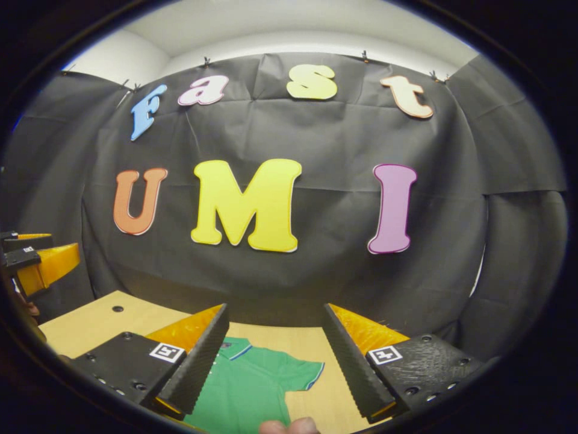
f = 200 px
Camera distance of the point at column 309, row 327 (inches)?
24.1
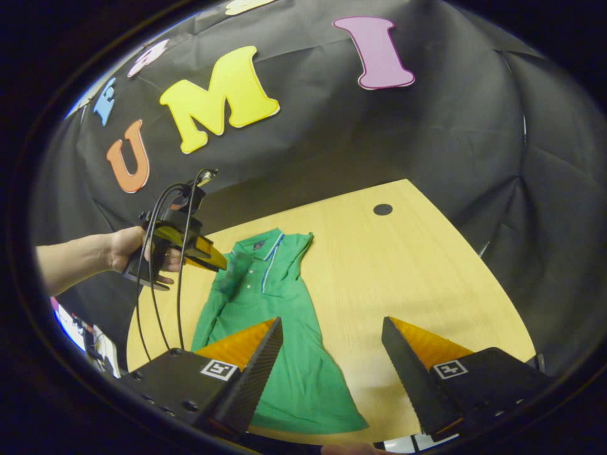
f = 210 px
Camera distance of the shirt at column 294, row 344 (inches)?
11.7
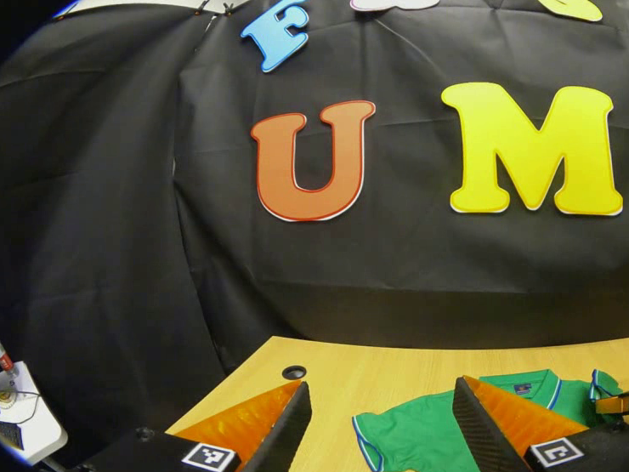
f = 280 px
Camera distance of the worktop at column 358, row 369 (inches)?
16.0
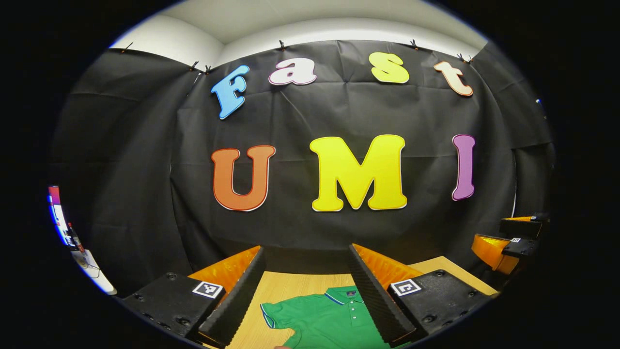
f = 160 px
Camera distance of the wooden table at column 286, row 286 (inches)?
15.0
